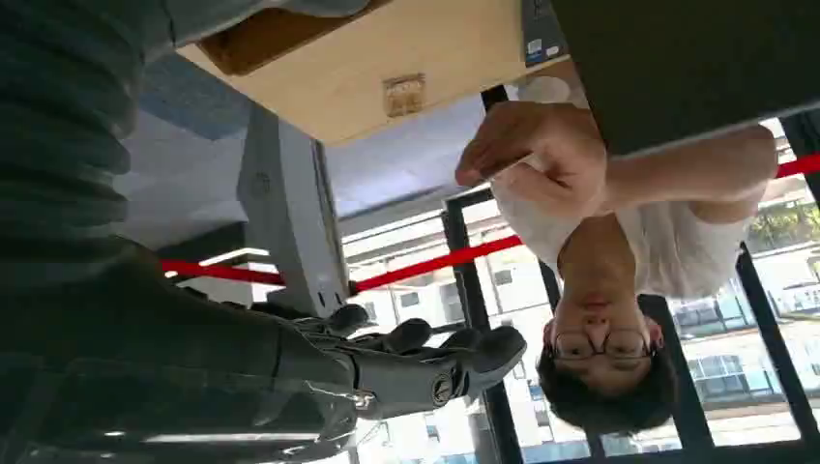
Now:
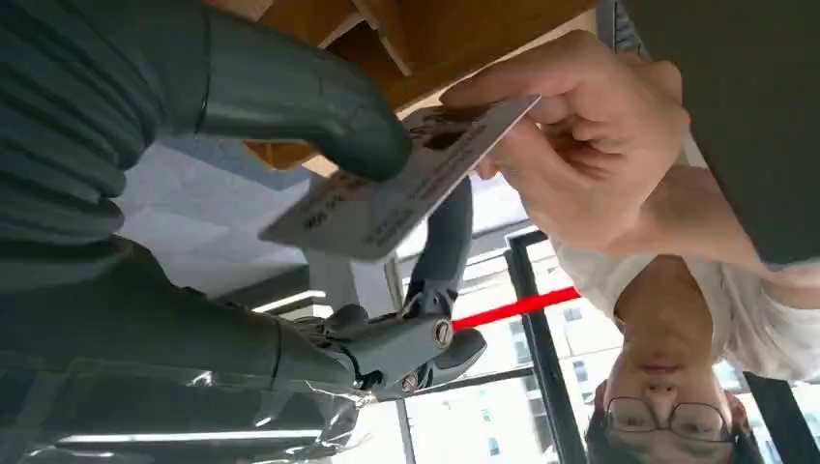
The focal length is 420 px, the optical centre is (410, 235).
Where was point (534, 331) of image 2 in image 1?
[467, 290]
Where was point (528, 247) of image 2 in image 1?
[464, 209]
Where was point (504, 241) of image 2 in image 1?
[440, 203]
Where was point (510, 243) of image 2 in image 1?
[446, 204]
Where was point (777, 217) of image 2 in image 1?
[623, 125]
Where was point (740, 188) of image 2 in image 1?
[603, 106]
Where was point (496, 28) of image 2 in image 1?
out of view
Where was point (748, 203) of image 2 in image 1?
[607, 116]
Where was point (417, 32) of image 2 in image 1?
out of view
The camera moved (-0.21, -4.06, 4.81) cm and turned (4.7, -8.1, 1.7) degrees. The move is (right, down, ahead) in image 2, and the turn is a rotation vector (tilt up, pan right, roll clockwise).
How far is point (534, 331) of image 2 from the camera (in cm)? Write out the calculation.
In image 1: (467, 290)
Lens distortion: small
Corrected for the turn = (467, 290) rotated by (-4.7, 8.1, -1.7) degrees = (533, 325)
Shift in y = 325 - 331 = -6 px, too small to triangulate
Estimated depth ≈ 328.4 cm
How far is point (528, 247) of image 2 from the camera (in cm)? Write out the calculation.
In image 1: (464, 209)
Lens distortion: small
Corrected for the turn = (464, 209) rotated by (-4.7, 8.1, -1.7) degrees = (525, 241)
Shift in y = 241 - 247 = -6 px, too small to triangulate
Estimated depth ≈ 355.6 cm
